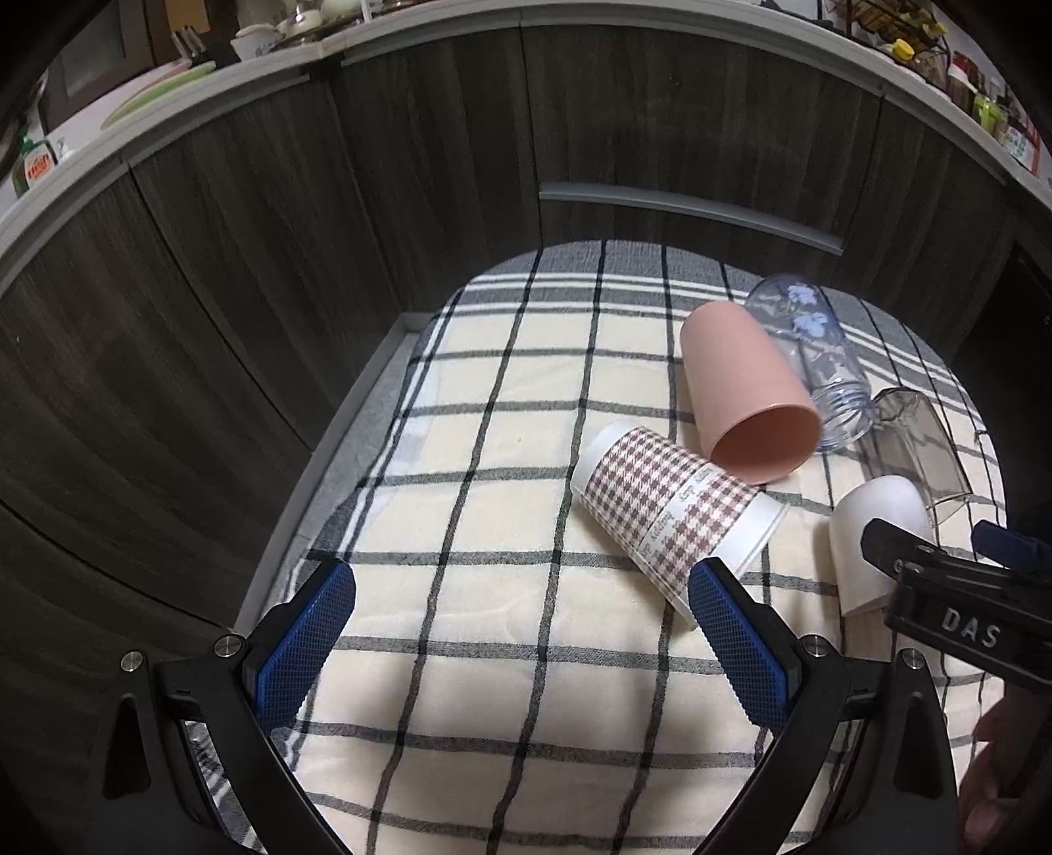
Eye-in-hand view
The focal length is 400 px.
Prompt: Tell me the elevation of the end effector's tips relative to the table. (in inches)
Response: About 3.3 inches.

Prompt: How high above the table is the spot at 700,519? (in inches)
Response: About 2.4 inches.

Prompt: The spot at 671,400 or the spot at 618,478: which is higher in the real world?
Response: The spot at 618,478.

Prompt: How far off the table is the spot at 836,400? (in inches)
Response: About 1.9 inches.

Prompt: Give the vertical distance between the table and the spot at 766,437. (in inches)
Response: About 0.8 inches.

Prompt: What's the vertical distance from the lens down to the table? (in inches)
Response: About 8.3 inches.

